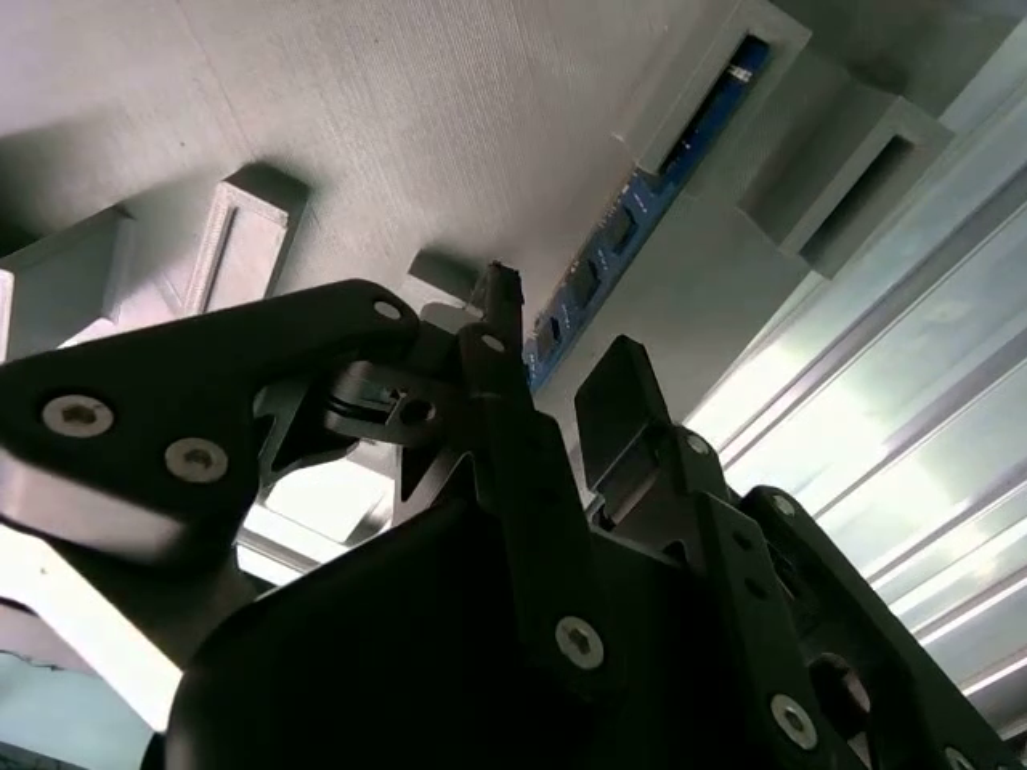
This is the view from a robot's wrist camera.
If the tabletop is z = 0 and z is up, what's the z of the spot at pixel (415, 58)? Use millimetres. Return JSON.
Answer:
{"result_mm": 0}
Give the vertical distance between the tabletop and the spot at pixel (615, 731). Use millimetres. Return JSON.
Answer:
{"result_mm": 120}
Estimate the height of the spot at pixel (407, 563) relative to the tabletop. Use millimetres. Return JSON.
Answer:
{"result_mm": 105}
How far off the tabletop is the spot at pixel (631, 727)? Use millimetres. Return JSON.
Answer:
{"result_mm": 119}
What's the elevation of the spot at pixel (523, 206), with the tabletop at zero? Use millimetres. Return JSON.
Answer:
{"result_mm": 0}
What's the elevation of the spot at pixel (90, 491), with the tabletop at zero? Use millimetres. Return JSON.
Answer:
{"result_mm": 110}
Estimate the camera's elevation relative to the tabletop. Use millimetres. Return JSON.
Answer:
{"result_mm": 153}
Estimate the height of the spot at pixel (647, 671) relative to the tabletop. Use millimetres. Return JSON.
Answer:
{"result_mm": 111}
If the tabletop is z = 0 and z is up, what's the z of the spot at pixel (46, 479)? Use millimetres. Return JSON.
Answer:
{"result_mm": 110}
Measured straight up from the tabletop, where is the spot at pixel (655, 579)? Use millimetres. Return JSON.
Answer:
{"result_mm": 95}
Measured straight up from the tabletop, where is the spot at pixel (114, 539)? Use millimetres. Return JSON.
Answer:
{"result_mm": 111}
